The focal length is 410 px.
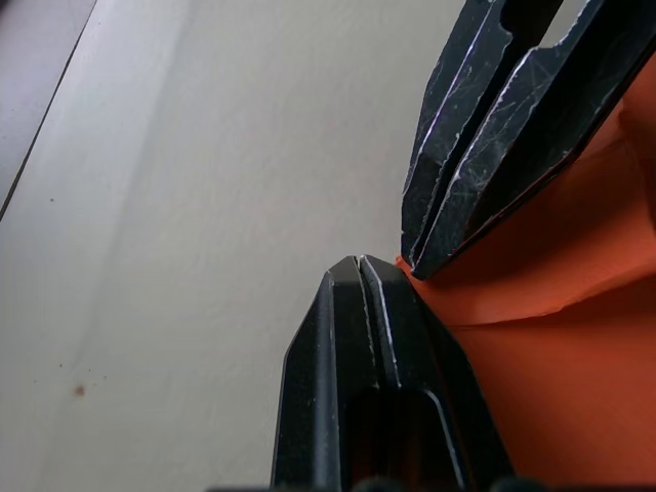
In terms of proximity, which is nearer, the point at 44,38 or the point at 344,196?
the point at 344,196

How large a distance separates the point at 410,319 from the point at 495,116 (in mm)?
40

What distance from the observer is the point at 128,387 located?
11.1 cm

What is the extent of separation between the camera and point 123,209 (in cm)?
13.6

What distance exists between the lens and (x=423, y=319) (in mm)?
71

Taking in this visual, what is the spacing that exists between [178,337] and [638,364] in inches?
4.25

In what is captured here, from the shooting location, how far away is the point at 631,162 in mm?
91

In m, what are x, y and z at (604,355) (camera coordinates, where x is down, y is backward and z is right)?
(0.022, -0.080, 0.056)

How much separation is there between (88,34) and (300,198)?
0.472 ft

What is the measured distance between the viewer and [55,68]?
178 millimetres

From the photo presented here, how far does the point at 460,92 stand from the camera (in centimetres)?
7.9

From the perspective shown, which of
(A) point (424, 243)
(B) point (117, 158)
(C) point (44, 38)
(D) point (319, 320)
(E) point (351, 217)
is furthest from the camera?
(C) point (44, 38)

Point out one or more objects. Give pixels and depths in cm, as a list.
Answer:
- paper (511, 317): 8.8 cm

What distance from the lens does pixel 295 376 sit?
0.062m

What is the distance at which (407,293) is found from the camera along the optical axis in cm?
7.5

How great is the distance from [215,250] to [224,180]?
0.024m

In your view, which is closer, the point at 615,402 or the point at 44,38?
the point at 615,402

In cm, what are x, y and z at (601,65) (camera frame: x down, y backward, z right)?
(-3.0, -6.6, 4.5)
